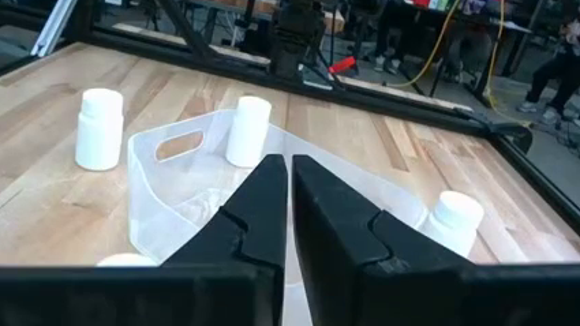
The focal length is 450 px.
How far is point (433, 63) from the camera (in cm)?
430.0
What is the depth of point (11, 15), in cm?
79.6
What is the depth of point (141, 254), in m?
0.34
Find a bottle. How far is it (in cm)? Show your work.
Location: (101, 117)
Edges: (96, 169), (103, 88)
Apparent span = sqrt((103 - 96)**2 + (169 - 88)**2) = 81 px
Actual span ~ 7.7 cm
Distance = focal length * actual span / apparent span = 450 * 7.7 / 81 = 42.8 cm
